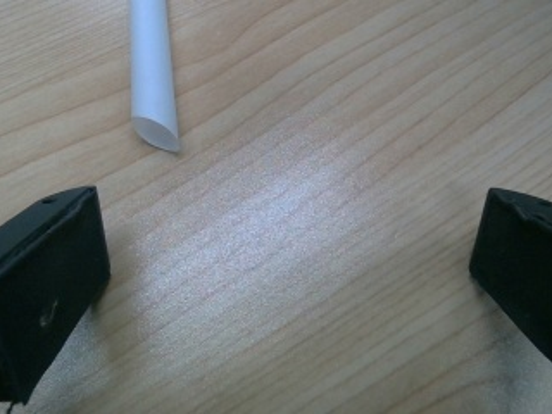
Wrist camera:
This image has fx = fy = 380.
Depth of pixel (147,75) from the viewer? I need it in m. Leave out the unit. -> 0.107
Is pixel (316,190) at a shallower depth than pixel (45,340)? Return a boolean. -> false
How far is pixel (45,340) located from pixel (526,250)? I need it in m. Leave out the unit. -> 0.089
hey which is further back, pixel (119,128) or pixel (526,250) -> pixel (119,128)
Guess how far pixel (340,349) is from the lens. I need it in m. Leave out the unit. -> 0.090
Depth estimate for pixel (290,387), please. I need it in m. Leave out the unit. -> 0.086
